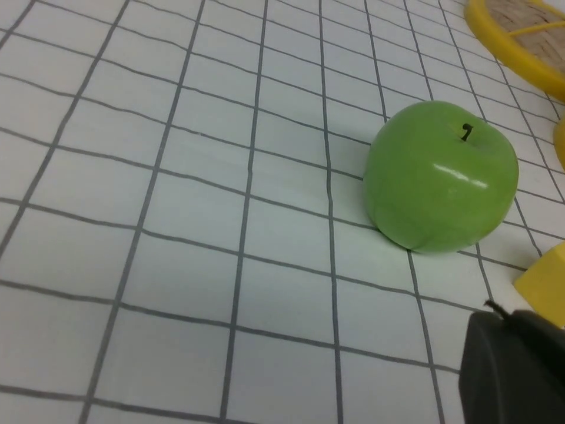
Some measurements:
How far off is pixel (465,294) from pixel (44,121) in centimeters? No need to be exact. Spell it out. Twenty-three centimetres
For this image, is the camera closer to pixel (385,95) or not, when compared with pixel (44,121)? No
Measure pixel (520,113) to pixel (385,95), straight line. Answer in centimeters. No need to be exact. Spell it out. Fourteen centimetres
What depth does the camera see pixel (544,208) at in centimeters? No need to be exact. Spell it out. Thirty-seven centimetres
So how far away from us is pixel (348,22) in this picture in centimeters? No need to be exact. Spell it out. Forty-six centimetres
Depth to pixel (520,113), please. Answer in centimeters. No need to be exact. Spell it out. Forty-six centimetres
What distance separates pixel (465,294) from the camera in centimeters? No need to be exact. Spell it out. Twenty-eight centimetres
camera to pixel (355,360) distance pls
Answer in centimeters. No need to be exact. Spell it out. Twenty-three centimetres
